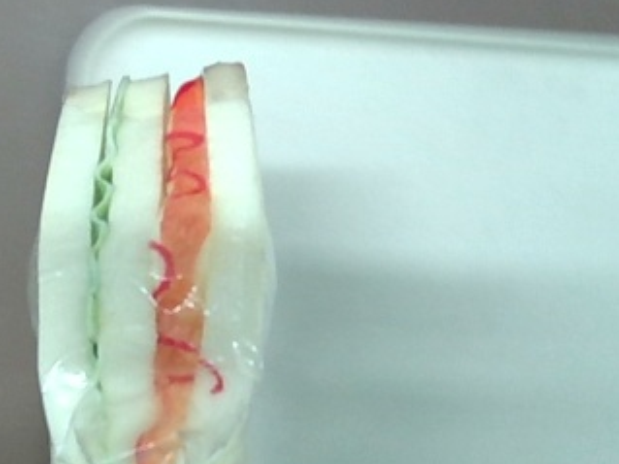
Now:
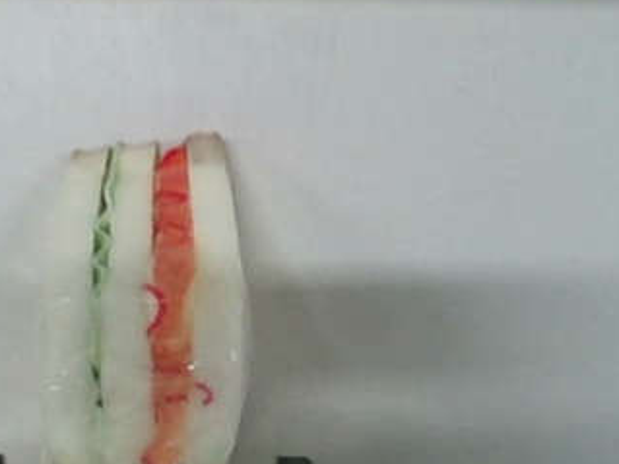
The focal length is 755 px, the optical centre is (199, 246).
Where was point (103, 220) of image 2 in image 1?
moved
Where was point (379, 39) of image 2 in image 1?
[612, 85]
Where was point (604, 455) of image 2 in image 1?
out of view
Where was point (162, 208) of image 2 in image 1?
moved
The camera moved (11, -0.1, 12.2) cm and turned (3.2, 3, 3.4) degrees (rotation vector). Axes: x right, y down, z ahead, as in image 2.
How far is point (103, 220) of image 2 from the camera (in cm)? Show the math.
Same point in image 1: it moved, so can't triangulate
Estimated depth ≈ 20.6 cm
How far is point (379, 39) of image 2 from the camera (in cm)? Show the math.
Same point in image 1: (612, 85)
Lens distortion: small
Without the rotation = (612, 85) rotated by (-3.2, -3, -3.4) degrees = (549, 110)
Shift in x = 549 − 379 = 170 px
Pixels from centre = 549 − 199 = 350 px
Depth = (focal length × move right − pixels from centre × move ahead) / shift = (755 × 11 − 350 × 12.2) / 170 = (8305 − 4270) / 170 = 4035 / 170 = 23.7 cm
